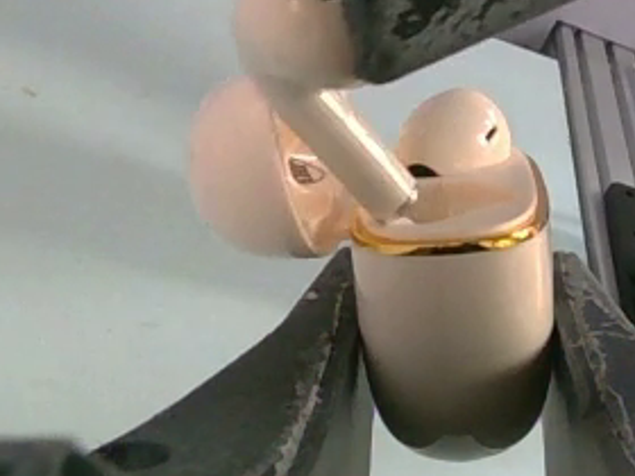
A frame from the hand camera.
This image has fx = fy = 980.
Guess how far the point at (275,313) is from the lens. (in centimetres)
48.0
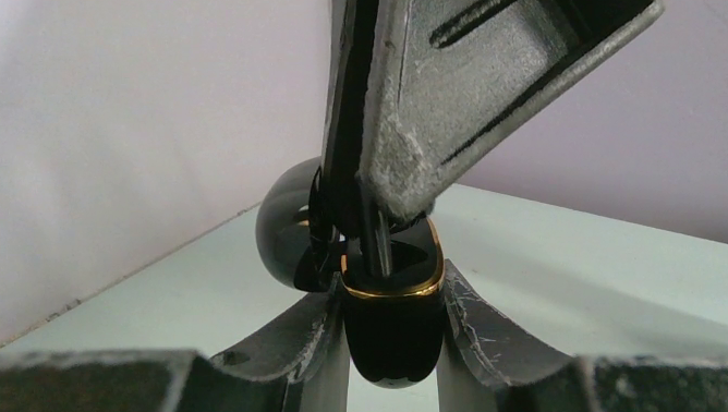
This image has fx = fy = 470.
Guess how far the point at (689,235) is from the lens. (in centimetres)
63.4
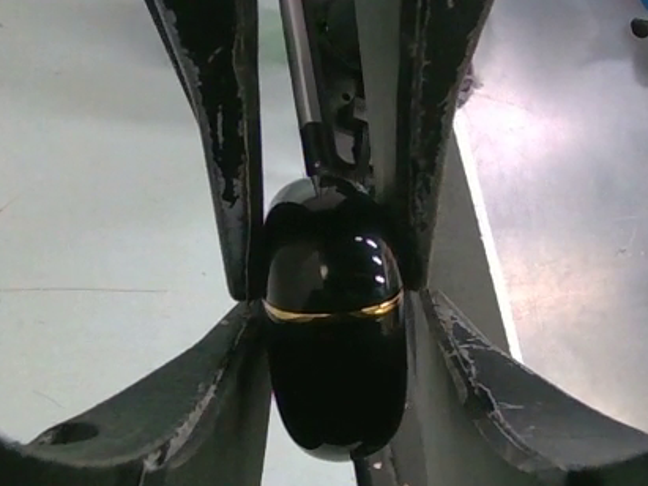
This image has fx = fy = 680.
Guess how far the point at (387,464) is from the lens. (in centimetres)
38.0
